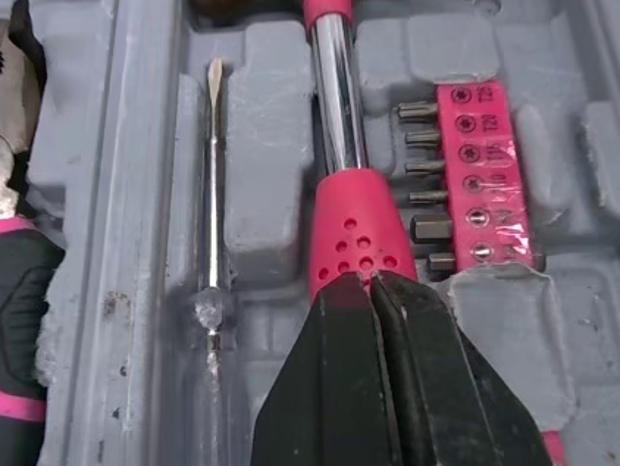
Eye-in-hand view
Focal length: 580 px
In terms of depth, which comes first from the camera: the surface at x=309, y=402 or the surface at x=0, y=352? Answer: the surface at x=309, y=402
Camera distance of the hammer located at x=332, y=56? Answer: 5.6in
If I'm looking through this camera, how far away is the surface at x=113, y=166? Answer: 5.2in
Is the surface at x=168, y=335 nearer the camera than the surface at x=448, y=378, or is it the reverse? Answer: the surface at x=448, y=378
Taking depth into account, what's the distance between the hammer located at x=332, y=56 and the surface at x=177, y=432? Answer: 3.7in
